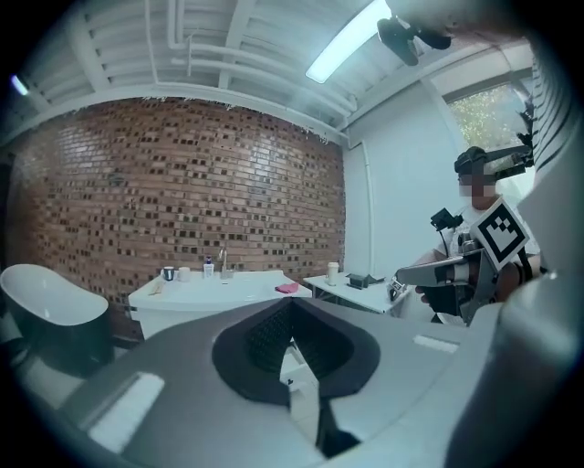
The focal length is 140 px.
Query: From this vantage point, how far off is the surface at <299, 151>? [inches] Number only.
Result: 56.9
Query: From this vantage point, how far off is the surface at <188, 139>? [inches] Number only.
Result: 35.9
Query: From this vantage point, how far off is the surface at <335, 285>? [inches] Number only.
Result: 42.9
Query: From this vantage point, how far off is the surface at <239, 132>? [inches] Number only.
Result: 44.5
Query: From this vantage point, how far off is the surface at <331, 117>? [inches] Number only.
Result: 68.8
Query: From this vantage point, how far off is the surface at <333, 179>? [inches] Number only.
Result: 65.7
